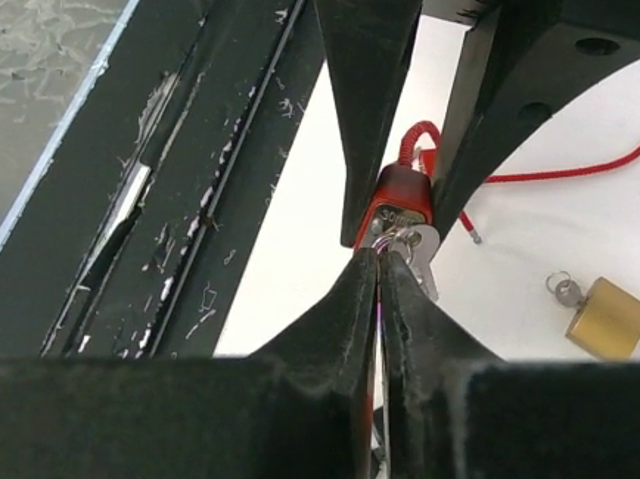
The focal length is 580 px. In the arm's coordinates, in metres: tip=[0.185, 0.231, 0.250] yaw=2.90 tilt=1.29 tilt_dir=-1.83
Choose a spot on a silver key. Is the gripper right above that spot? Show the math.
Silver key: pixel (416, 245)
Going straight down, the gripper lands at: (378, 265)
Offset right in the image ≈ 0.011 m
Offset up in the image ≈ 0.010 m
Image right, in the arm's axes = (cos(yaw), sin(yaw)) = (cos(2.90), sin(2.90)) = (-0.971, 0.239)
Image up, in the arm's axes = (-sin(yaw), cos(yaw)) = (-0.239, -0.971)
Move = offset right × image right + offset up × image up = 0.011 × (-0.971, 0.239) + 0.010 × (-0.239, -0.971) = (-0.013, -0.007) m
Target = tip + move = (0.185, 0.231) + (-0.013, -0.007) = (0.172, 0.224) m
Length of the move = √((-0.013)² + (-0.007)²) = 0.015 m
Lined up (within 0.02 m)? 0.015 < 0.02, so yes
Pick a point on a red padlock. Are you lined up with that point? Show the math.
Red padlock: pixel (400, 202)
Going straight down, the gripper lands at: (378, 265)
Offset right in the image ≈ 0.006 m
Offset up in the image ≈ 0.020 m
Image right, in the arm's axes = (cos(yaw), sin(yaw)) = (cos(2.90), sin(2.90)) = (-0.971, 0.239)
Image up, in the arm's axes = (-sin(yaw), cos(yaw)) = (-0.239, -0.971)
Move = offset right × image right + offset up × image up = 0.006 × (-0.971, 0.239) + 0.020 × (-0.239, -0.971) = (-0.011, -0.018) m
Target = tip + move = (0.185, 0.231) + (-0.011, -0.018) = (0.174, 0.213) m
Length of the move = √((-0.011)² + (-0.018)²) = 0.021 m
Lined up (within 0.02 m)? 0.021 ≥ 0.02, so no
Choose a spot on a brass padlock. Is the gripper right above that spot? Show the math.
Brass padlock: pixel (609, 323)
Going straight down, the gripper lands at: (378, 265)
Offset right in the image ≈ 0.160 m
Offset up in the image ≈ 0.031 m (as if seen from straight overhead; perspective puts the point's pixel below the landing spot)
Image right, in the arm's axes = (cos(yaw), sin(yaw)) = (cos(2.90), sin(2.90)) = (-0.971, 0.239)
Image up, in the arm's axes = (-sin(yaw), cos(yaw)) = (-0.239, -0.971)
Move = offset right × image right + offset up × image up = 0.160 × (-0.971, 0.239) + 0.031 × (-0.239, -0.971) = (-0.163, 0.008) m
Target = tip + move = (0.185, 0.231) + (-0.163, 0.008) = (0.022, 0.239) m
Length of the move = √((-0.163)² + 0.008²) = 0.163 m
Lined up (within 0.02 m)? 0.163 ≥ 0.02, so no
